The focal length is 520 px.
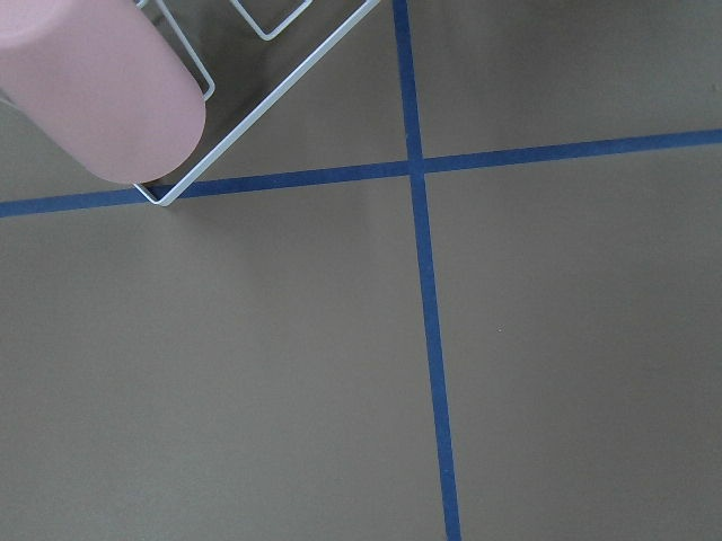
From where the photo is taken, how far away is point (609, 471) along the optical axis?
0.355 meters

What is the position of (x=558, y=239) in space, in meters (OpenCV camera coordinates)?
(0.132, -0.023, 0.352)

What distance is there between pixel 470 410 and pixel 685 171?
0.216 metres

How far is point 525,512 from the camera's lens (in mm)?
356

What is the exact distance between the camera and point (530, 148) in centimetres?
35.1

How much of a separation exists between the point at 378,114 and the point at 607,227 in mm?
171

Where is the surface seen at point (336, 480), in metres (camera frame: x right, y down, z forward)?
(-0.017, 0.140, 0.355)

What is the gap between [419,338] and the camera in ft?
1.159

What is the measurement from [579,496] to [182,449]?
0.888ft

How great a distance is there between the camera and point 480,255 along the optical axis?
0.352 metres

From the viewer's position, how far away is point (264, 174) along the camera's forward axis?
1.150 feet

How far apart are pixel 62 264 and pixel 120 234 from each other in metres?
0.043

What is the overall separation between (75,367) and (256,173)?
0.588 feet

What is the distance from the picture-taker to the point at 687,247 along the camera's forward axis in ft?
1.156

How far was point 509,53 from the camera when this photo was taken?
1.146 ft

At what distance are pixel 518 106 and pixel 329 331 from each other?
196 millimetres

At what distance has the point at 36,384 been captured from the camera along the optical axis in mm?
353

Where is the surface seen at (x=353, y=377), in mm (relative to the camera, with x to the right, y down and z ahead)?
(-5, 70, 354)
